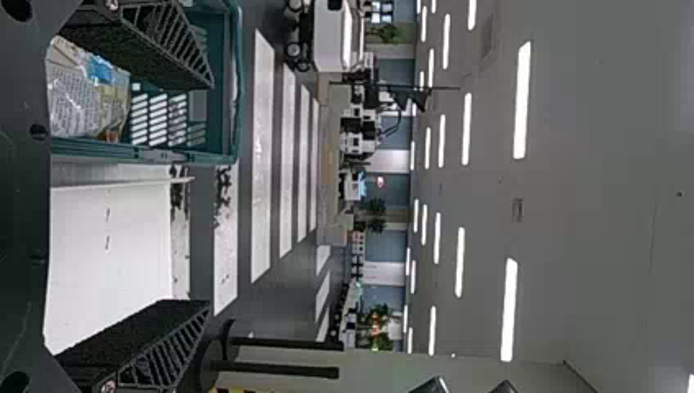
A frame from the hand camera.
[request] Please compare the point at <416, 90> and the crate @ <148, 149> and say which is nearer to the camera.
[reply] The crate @ <148, 149>
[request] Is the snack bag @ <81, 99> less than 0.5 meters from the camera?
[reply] Yep
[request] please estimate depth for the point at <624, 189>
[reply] 2.27 meters
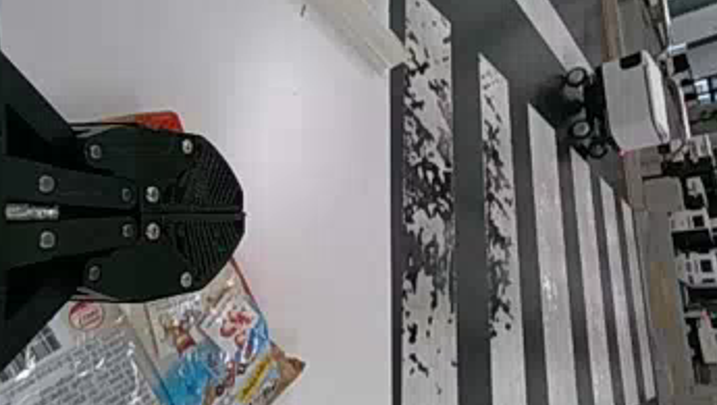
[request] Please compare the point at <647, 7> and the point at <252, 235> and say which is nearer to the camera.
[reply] The point at <252, 235>
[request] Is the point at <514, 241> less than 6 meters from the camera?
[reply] Yep
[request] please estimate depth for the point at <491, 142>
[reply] 2.59 meters
